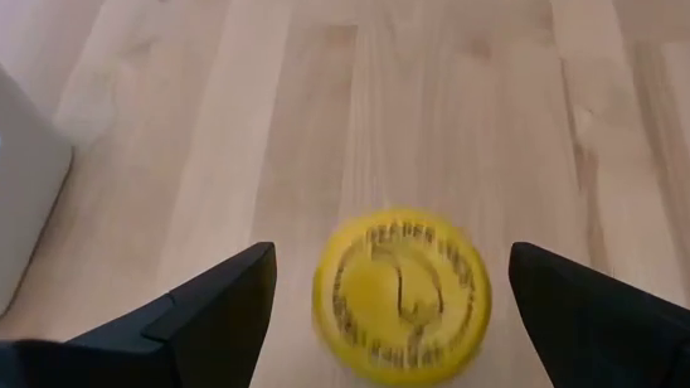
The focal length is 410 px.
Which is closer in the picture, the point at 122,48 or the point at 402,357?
the point at 402,357

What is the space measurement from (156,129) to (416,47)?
0.178 m

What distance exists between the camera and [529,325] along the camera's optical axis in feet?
0.315

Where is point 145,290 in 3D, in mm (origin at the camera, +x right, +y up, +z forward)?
(-105, -51, 216)

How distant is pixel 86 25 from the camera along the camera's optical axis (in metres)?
0.293

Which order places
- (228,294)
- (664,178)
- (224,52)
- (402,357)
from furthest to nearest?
(224,52)
(664,178)
(402,357)
(228,294)

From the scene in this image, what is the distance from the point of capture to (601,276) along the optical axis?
82 mm

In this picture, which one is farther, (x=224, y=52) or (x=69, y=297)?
(x=224, y=52)

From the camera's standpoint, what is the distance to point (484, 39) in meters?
0.281

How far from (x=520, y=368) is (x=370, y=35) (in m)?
0.225

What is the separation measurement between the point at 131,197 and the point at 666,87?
13.57 inches

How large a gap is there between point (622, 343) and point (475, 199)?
6.72 inches

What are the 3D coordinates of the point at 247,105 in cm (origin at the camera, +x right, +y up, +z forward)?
(-6.2, 5.7, 26.2)

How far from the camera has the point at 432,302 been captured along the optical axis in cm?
10.5

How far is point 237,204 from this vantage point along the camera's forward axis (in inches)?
9.24

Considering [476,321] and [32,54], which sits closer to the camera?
[476,321]

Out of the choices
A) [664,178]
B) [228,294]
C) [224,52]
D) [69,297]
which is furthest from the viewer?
[224,52]

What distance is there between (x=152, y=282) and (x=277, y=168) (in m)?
0.092

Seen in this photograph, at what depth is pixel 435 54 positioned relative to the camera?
27.7 centimetres

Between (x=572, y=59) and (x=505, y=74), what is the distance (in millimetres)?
50

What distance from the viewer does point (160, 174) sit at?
0.799 ft

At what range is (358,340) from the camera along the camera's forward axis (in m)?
0.102

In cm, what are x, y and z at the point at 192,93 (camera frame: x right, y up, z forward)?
(-9.9, 6.5, 26.7)
